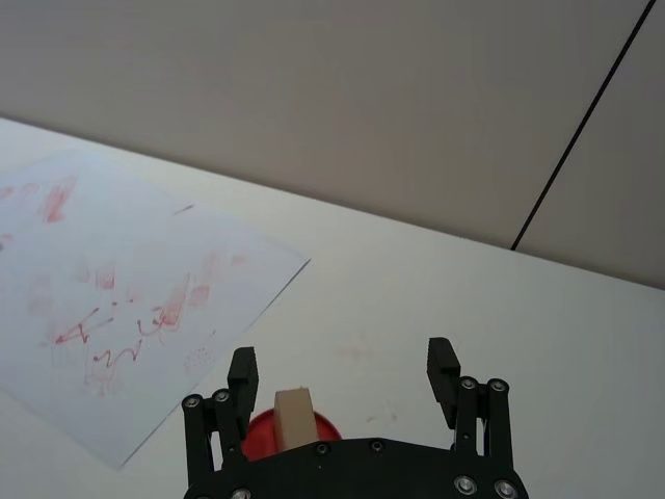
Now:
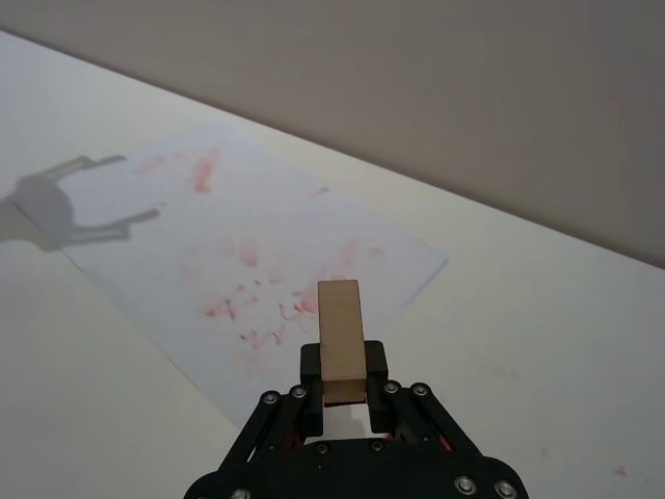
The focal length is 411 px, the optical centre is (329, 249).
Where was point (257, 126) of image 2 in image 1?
[119, 152]
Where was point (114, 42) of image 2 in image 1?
out of view
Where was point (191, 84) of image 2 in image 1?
[45, 115]
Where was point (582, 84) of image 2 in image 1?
[401, 92]
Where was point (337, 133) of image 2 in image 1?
[201, 153]
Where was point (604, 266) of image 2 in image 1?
[451, 250]
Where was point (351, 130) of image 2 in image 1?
[214, 149]
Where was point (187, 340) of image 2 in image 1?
[30, 370]
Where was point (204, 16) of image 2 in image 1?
[46, 45]
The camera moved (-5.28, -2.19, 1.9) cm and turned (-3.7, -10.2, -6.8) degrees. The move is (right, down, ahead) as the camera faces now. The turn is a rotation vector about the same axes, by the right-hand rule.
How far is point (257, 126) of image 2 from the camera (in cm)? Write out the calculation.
Match in image 1: (119, 152)
Lens distortion: small
Corrected for the turn = (119, 152) rotated by (3.7, 10.2, 6.8) degrees = (215, 112)
Disparity in x = 215 − 257 = -42 px
Pixels from centre = 215 − 329 = -114 px
Depth = (focal length × move right − pixels from centre × move ahead) / disparity = (411 × (-5.28) − (-114) × 1.9) / (-42) = (-2170.08 − (-216.6)) / (-42) = -1953.48 / (-42) = 46.5 cm
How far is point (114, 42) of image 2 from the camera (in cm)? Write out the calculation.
Match in image 1: out of view, so can't triangulate
Estimated depth ≈ 48.8 cm
